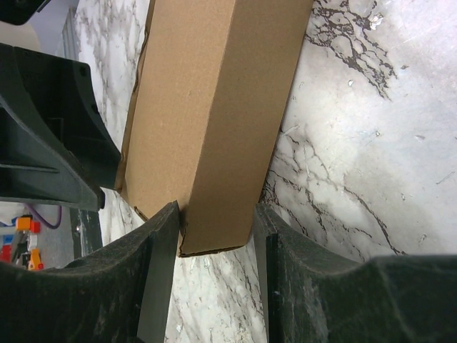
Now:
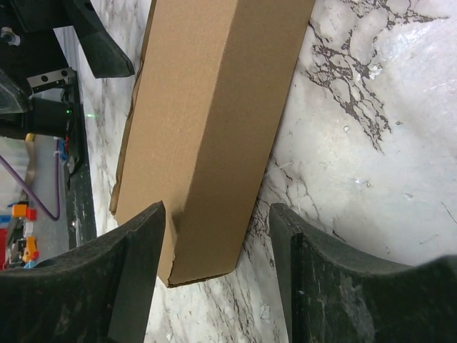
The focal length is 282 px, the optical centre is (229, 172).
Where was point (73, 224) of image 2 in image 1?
[78, 228]
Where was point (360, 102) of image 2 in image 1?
[363, 54]
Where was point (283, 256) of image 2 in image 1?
on the gripper
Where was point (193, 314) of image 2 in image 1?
[204, 300]
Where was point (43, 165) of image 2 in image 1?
hidden
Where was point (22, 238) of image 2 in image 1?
[26, 251]
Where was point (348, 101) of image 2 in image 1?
[350, 55]
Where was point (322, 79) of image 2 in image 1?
[323, 40]
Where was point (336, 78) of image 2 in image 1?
[337, 35]
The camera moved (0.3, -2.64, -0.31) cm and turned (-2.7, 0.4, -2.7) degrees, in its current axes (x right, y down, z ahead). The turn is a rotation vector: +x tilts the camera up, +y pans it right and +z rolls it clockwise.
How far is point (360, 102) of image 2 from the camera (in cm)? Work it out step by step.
Same point in image 1: (363, 54)
Lens distortion: small
Corrected for the turn = (363, 54) rotated by (2.7, -0.4, 2.7) degrees = (369, 45)
Disparity in y = 45 - 102 = -57 px
Pixels from centre = 45 - 172 = -127 px
Depth = (focal length · move down - pixels from centre · move ahead) / disparity = (282 · (-2.64) - (-127) · (-0.31)) / (-57) = (-744.48 - 39.37) / (-57) = -783.85 / (-57) = 13.8 cm
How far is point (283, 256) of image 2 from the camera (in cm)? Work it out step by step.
Same point in image 1: it moves with the camera, so can't triangulate
Depth ≈ 11.3 cm
